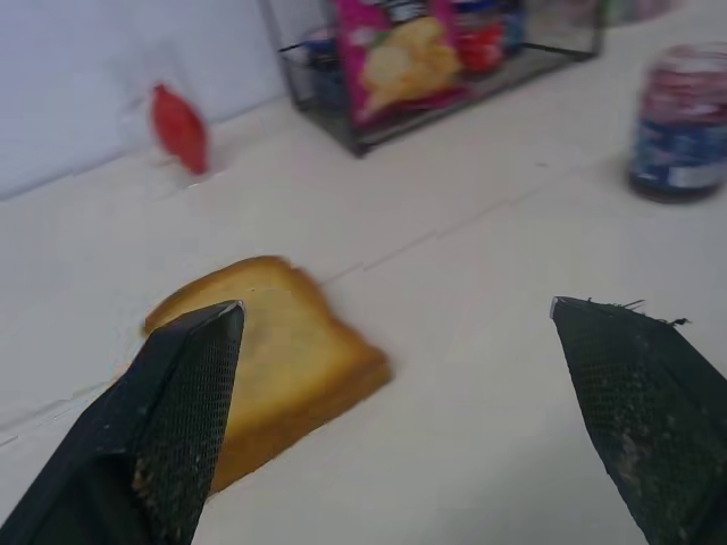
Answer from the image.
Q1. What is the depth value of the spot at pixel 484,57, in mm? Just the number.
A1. 511

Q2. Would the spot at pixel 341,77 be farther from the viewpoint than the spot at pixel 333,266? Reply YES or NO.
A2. YES.

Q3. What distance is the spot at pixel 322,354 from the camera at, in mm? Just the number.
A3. 233

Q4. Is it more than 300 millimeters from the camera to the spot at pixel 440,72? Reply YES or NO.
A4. YES.

